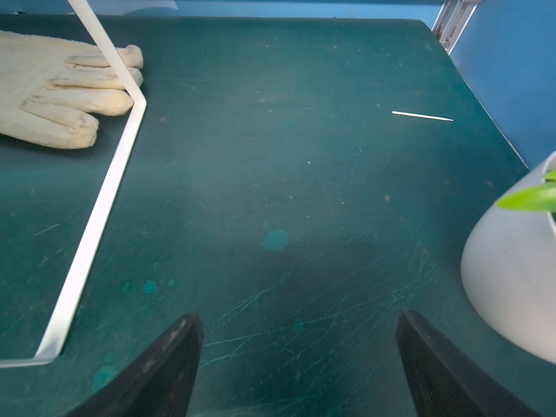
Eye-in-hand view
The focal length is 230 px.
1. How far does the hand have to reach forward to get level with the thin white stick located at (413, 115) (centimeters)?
Close to 20.2 centimeters.
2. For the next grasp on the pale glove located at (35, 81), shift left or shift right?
I'm going with left.
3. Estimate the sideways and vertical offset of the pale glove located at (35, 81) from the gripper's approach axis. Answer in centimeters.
It's 24.6 centimeters to the left and 8.2 centimeters up.
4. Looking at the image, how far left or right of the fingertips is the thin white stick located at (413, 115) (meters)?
Just about 0.124 meters to the right.
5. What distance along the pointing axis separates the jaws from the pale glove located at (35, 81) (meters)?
About 0.177 meters along the axis.
